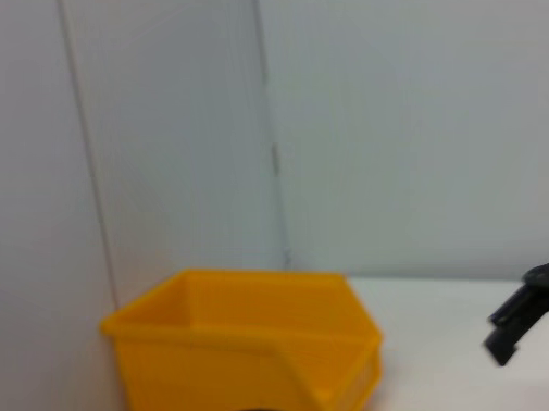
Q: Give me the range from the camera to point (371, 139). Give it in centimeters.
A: 92.1 centimeters, roughly.
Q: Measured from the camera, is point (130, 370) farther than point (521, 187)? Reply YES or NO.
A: NO
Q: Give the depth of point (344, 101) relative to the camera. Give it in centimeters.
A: Point (344, 101) sits about 91.9 centimeters away.
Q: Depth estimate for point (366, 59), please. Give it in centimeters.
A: I'd say 89.3 centimeters.
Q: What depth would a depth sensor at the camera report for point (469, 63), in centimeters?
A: 85.2 centimeters, roughly.
